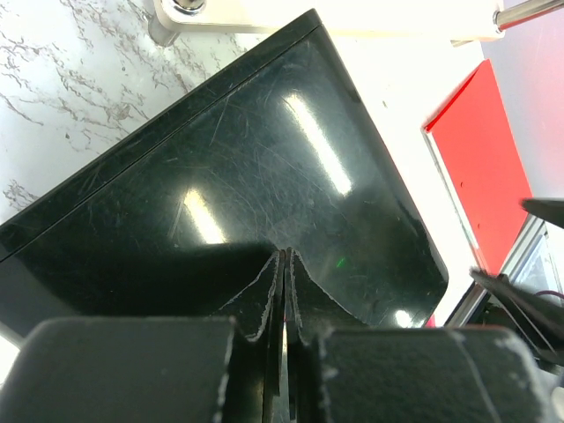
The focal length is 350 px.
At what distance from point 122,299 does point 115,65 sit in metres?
0.23

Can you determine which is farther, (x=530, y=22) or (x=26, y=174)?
(x=530, y=22)

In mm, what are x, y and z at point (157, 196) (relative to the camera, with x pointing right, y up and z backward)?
(-47, 6, -124)

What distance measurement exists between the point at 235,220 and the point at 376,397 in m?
0.12

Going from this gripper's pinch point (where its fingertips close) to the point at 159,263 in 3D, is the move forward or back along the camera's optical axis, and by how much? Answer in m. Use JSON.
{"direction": "back", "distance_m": 0.023}

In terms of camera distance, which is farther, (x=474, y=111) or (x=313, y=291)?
(x=474, y=111)

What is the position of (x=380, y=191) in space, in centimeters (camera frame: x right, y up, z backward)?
(5.2, 1.2, -19.1)

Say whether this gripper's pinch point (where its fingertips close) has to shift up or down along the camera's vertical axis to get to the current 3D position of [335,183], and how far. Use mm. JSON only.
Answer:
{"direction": "up", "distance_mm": 33}

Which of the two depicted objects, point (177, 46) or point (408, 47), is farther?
point (408, 47)

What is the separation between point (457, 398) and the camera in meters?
0.03

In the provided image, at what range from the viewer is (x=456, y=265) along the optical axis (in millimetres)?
572

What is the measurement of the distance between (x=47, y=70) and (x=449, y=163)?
1.660ft

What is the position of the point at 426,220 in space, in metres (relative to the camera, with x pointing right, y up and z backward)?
(0.210, -0.012, -0.520)

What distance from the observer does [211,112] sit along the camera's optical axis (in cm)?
13.3

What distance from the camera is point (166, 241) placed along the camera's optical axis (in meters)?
0.13

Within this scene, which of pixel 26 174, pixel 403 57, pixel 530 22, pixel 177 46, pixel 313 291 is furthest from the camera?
pixel 530 22

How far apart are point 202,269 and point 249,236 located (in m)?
0.02

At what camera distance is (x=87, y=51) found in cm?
26.7

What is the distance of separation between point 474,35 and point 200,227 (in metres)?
0.50

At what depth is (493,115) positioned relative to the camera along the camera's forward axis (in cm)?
61.1

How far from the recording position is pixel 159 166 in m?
0.12

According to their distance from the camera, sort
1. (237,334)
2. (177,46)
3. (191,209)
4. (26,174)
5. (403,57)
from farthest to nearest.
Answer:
(403,57), (177,46), (26,174), (191,209), (237,334)

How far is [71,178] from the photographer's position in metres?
0.11

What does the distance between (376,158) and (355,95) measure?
3.5cm

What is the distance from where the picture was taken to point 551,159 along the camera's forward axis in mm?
669

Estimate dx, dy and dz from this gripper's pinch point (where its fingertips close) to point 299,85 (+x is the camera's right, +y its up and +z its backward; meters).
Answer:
(0.007, 0.077, -0.007)

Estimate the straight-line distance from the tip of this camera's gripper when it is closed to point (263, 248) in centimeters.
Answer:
0.9
